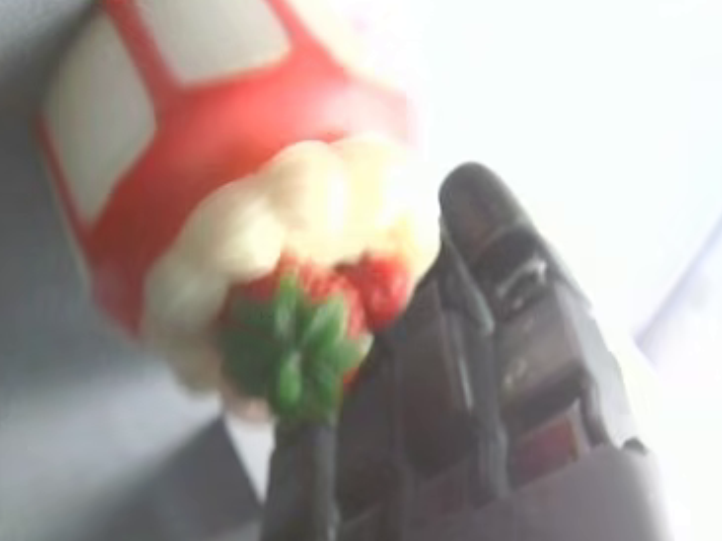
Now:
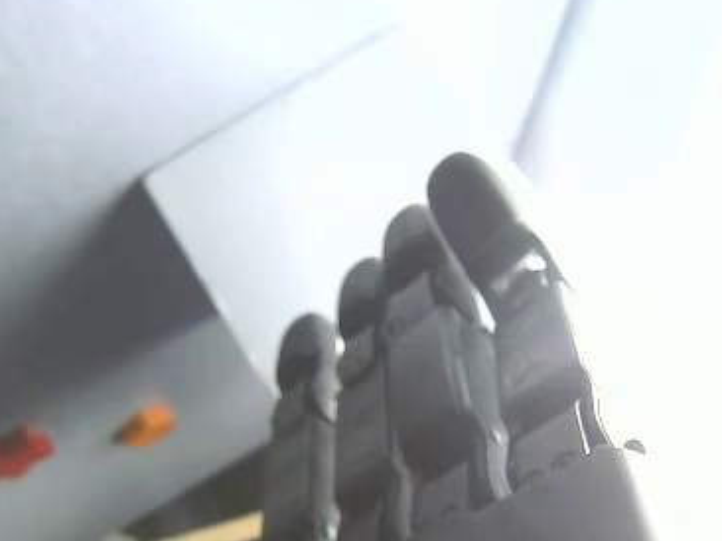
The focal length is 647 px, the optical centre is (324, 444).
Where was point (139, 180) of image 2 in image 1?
[219, 417]
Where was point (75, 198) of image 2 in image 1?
[145, 444]
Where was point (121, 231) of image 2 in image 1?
[198, 458]
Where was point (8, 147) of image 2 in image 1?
[65, 418]
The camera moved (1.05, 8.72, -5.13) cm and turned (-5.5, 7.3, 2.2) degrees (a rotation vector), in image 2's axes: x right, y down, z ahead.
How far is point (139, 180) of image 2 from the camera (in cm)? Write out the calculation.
In image 1: (219, 417)
Lens distortion: small
Corrected for the turn = (219, 417) rotated by (5.5, -7.3, -2.2) degrees = (129, 358)
Parallax in y = 358 - 180 = 178 px
Pixels from centre = 358 - 444 = -86 px
Depth = (focal length * move down - pixels from centre * move ahead) / parallax = (647 * 8.72 - (-86) * (-5.13)) / 178 = (5641.84 - 441.18) / 178 = 5200.66 / 178 = 29.2 cm
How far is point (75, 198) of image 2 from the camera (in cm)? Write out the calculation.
In image 1: (145, 444)
Lens distortion: small
Corrected for the turn = (145, 444) rotated by (5.5, -7.3, -2.2) degrees = (50, 389)
Parallax in y = 389 - 198 = 191 px
Pixels from centre = 389 - 444 = -55 px
Depth = (focal length * move down - pixels from centre * move ahead) / parallax = (647 * 8.72 - (-55) * (-5.13)) / 191 = (5641.84 - 282.15) / 191 = 5359.69 / 191 = 28.1 cm
